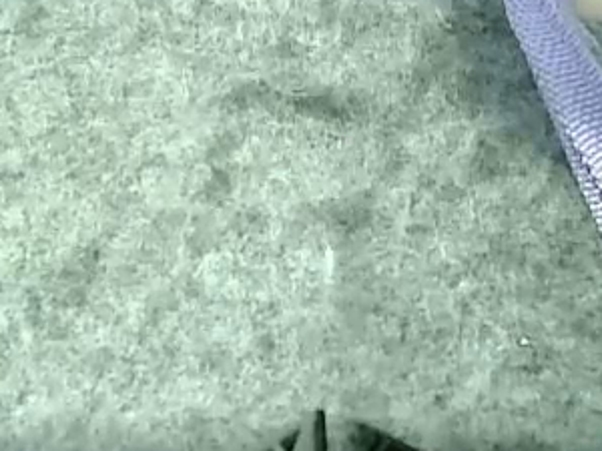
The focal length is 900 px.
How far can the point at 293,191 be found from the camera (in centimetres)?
16.8

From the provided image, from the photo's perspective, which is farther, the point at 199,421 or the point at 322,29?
the point at 322,29

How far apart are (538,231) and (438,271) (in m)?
0.02

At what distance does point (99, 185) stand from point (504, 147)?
0.246 ft

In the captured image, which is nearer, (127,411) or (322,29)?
(127,411)

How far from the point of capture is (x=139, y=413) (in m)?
0.16

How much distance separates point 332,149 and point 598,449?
0.07m

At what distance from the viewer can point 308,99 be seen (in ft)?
0.57

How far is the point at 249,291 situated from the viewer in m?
0.16

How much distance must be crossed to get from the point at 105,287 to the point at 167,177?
0.02m

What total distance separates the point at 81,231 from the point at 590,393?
0.312 feet

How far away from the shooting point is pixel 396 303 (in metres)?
0.16

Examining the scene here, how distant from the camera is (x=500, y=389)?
0.498 feet

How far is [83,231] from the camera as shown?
0.17 meters

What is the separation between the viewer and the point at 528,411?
0.492ft

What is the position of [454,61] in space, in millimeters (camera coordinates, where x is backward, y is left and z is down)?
(-174, -29, -32)

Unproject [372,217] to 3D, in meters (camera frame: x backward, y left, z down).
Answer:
(-0.165, -0.013, -0.001)

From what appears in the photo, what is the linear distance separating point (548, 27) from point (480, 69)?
15mm

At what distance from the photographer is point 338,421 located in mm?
153

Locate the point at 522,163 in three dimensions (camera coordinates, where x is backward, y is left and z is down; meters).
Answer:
(-0.166, -0.041, -0.012)
